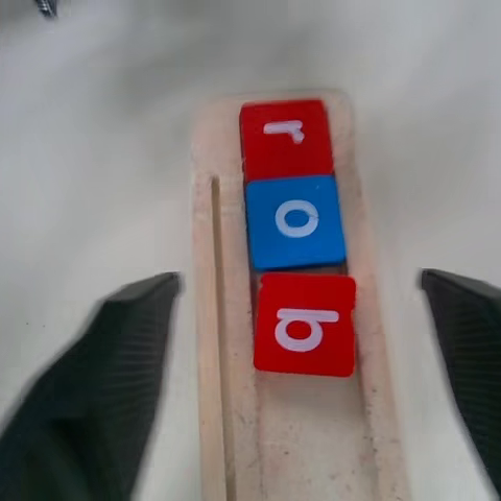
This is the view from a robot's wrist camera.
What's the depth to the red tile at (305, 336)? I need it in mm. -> 123 mm
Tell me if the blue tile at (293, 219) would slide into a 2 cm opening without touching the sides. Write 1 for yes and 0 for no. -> 0
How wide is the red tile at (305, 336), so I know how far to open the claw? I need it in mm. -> 29 mm
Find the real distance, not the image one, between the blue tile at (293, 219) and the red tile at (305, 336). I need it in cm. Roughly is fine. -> 4 cm
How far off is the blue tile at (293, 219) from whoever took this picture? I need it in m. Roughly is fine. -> 0.14 m
